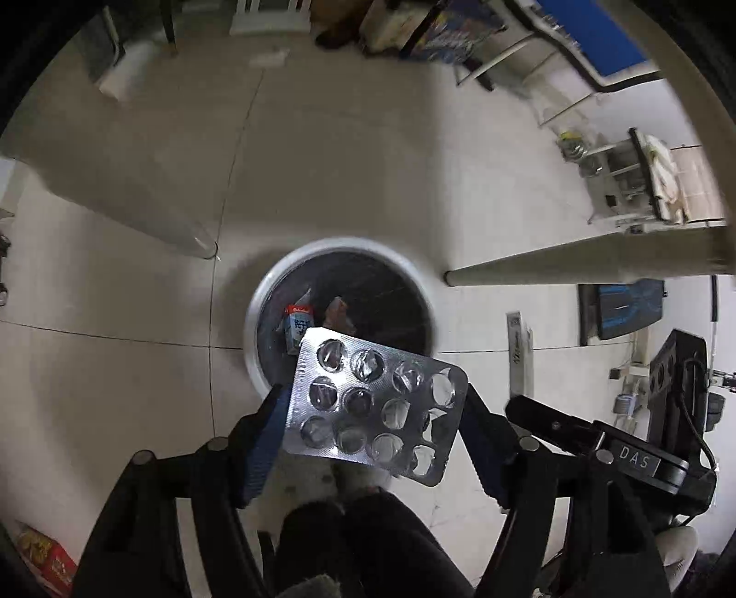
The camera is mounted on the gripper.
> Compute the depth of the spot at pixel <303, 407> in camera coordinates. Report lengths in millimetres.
Close to 106 mm.
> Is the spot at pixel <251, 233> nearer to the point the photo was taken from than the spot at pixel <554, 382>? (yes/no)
yes
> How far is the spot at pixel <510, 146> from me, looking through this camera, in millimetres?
Around 866 mm.
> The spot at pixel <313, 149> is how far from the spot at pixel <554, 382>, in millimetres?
It's about 1164 mm.
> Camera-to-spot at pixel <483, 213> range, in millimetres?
The camera is 803 mm from the spot at pixel <483, 213>.
